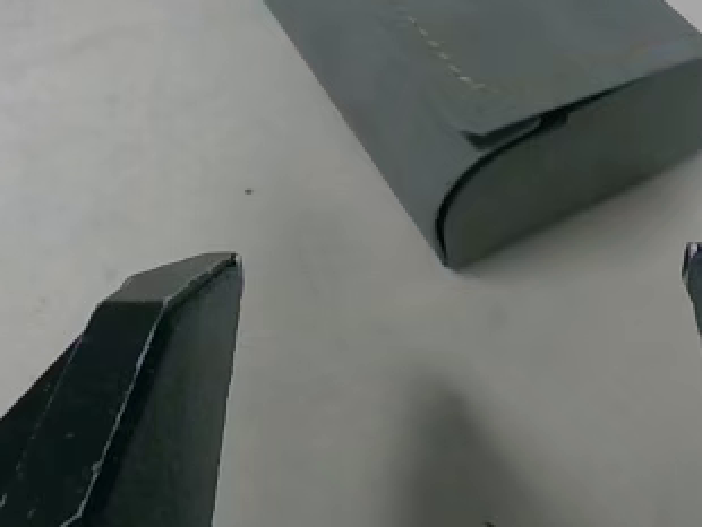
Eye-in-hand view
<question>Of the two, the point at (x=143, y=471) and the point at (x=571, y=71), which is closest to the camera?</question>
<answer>the point at (x=143, y=471)</answer>
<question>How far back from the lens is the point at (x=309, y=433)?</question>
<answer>roughly 0.140 m</answer>
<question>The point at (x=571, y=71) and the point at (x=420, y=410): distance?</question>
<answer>roughly 0.058 m</answer>
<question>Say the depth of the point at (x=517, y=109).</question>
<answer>roughly 0.132 m</answer>
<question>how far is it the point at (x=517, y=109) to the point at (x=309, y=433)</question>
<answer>roughly 0.059 m</answer>
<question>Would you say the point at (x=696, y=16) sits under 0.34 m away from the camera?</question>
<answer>yes</answer>
